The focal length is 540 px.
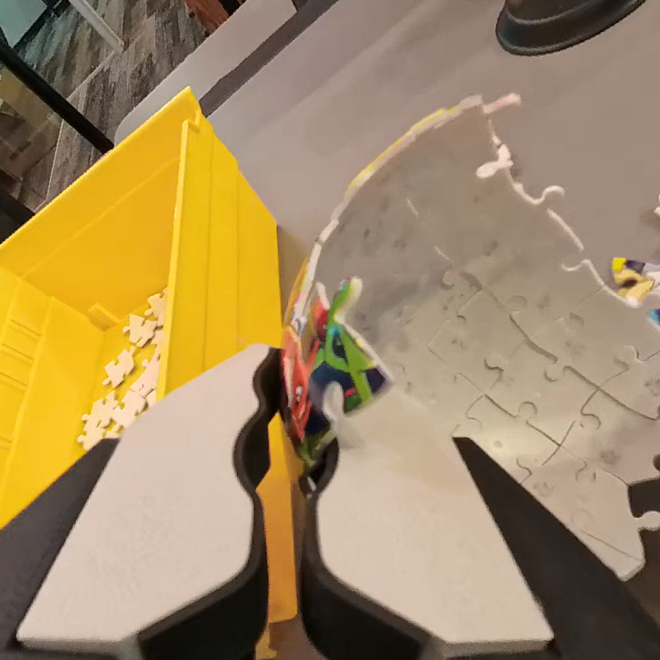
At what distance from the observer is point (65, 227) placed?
0.381m

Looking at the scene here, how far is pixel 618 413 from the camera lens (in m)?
0.180

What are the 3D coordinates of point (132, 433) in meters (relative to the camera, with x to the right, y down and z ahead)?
(-0.035, 0.019, 0.091)

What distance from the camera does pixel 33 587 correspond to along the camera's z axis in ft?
0.204

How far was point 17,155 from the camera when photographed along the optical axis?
11.884 feet

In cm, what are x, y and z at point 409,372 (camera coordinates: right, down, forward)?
(2.7, 1.7, 19.0)

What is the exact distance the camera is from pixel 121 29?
4.105 metres

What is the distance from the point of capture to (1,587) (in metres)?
0.062

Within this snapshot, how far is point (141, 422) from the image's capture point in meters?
0.094

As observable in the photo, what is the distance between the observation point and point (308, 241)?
0.361 m

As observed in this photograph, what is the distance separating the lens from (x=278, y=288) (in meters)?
0.348

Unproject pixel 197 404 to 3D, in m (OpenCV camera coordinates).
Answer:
(-0.026, 0.015, 0.099)
